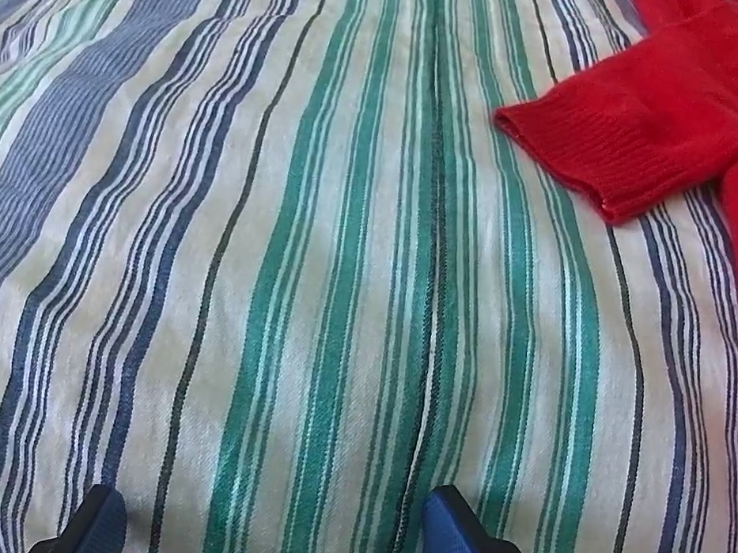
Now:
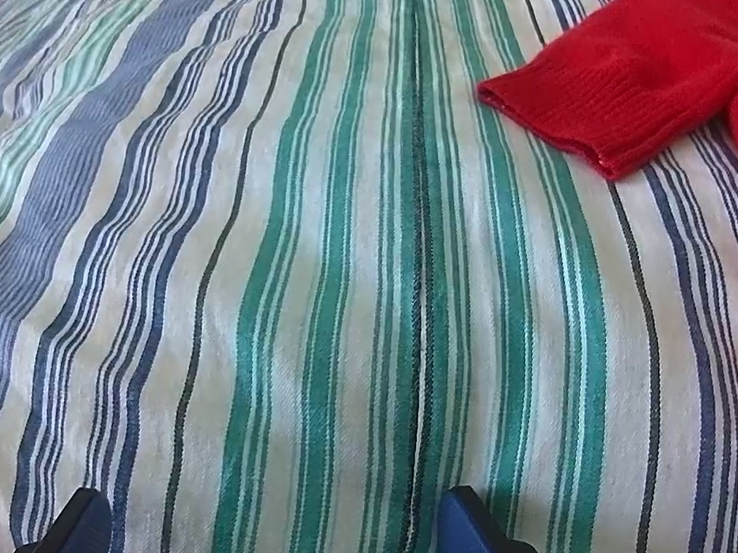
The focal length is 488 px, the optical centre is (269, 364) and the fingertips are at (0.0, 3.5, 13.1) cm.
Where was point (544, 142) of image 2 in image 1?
[552, 177]
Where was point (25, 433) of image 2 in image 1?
[4, 400]
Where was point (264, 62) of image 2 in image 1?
[281, 46]
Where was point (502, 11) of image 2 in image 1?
[519, 39]
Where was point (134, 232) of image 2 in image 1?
[136, 199]
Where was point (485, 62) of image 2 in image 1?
[500, 88]
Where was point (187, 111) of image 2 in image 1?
[197, 82]
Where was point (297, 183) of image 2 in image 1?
[314, 176]
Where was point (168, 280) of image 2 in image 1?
[176, 256]
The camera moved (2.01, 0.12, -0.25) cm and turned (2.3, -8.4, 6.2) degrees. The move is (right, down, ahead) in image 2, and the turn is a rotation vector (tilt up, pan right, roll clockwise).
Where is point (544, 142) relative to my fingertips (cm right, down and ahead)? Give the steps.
In image 1: (552, 177)
Lens distortion: significant, but it mostly cancels in the depth
Corrected for the turn = (552, 177) rotated by (-2.3, 8.4, -6.2) degrees = (627, 146)
Disparity in x = 627 - 544 = 83 px
Pixels from centre = 627 - 269 = 358 px
Depth = (focal length × move right - pixels from centre × move ahead) / disparity = (488 × 2.01 - 358 × (-0.25)) / 83 = (980.88 - (-89.5)) / 83 = 1070.38 / 83 = 12.9 cm
Right of the camera ≈ 9.0 cm
Down from the camera ≈ -7.3 cm
Offset = (right, down, depth) - fingertips = (9.0, -7.3, 12.9) - (0.0, 3.5, 13.1) = (9.0, -10.8, -0.2) cm
Is that point where the fingertips would close? no
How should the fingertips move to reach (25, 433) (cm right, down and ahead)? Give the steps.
In image 1: (4, 400)
Lens distortion: significant, but it mostly cancels in the depth
Corrected for the turn = (4, 400) rotated by (-2.3, 8.4, -6.2) degrees = (95, 440)
Disparity in x = 95 - 25 = 70 px
Pixels from centre = 95 - 269 = -174 px
Depth = (focal length × move right - pixels from centre × move ahead) / disparity = (488 × 2.01 - (-174) × (-0.25)) / 70 = (980.88 - 43.5) / 70 = 937.38 / 70 = 13.4 cm
Right of the camera ≈ -7.4 cm
Down from the camera ≈ 2.1 cm
Offset = (right, down, depth) - fingertips = (-7.4, 2.1, 13.4) - (0.0, 3.5, 13.1) = (-7.4, -1.4, 0.3) cm
Is that point where the fingertips would close? no
